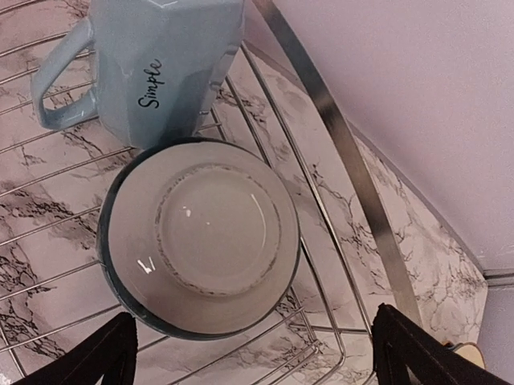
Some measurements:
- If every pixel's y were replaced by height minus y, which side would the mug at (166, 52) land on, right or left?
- left
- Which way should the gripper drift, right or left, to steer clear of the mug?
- right
